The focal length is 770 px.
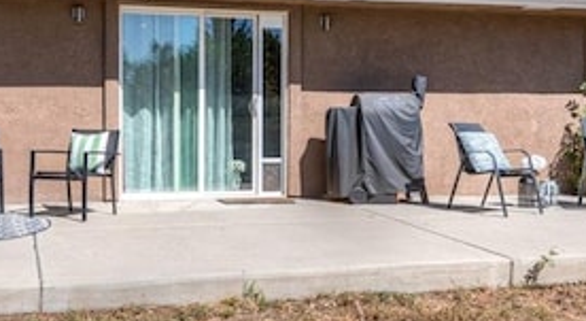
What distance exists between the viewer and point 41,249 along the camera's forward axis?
546 centimetres

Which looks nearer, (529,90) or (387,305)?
(387,305)

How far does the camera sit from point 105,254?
535cm

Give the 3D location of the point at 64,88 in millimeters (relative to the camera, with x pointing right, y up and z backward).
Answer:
(-2316, 734, -7685)

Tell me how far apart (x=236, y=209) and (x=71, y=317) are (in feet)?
10.8

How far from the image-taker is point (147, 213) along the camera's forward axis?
7.22 metres

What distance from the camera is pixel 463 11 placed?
8.89m

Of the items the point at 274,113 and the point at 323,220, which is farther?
the point at 274,113

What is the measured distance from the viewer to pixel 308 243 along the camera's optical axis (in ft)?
19.1

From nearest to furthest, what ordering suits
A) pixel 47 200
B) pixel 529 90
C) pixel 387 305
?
pixel 387 305 → pixel 47 200 → pixel 529 90

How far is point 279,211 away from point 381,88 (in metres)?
2.12

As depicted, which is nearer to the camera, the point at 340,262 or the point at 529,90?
the point at 340,262

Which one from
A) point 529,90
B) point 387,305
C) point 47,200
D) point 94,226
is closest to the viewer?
point 387,305

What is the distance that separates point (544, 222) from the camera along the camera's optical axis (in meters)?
7.12

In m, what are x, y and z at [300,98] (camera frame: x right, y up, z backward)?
(0.08, 0.67, -8.36)

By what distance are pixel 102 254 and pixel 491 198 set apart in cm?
498

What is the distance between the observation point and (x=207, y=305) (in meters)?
4.68

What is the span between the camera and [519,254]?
5579 millimetres

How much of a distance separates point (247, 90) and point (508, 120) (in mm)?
3146

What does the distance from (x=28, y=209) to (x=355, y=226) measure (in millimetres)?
3170

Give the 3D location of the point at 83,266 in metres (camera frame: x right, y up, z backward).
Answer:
(-1.35, -0.68, -4.95)

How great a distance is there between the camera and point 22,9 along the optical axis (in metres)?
7.53

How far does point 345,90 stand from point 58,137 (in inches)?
123
